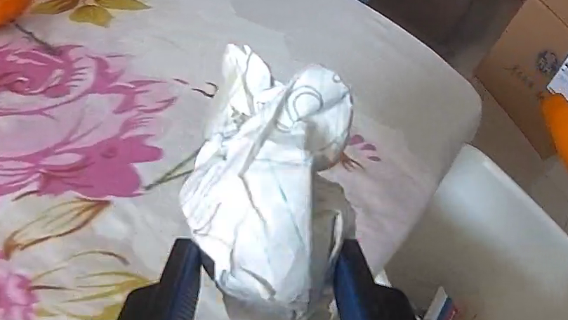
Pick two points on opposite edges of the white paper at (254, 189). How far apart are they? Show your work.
Actual size ≈ 4.9 cm
Endpoints: (194, 170), (353, 220)
Apparent size = √((353 − 194)² + (220 − 170)²) = 167 px
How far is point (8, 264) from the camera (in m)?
0.153
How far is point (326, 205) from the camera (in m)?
0.118
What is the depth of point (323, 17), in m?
0.370
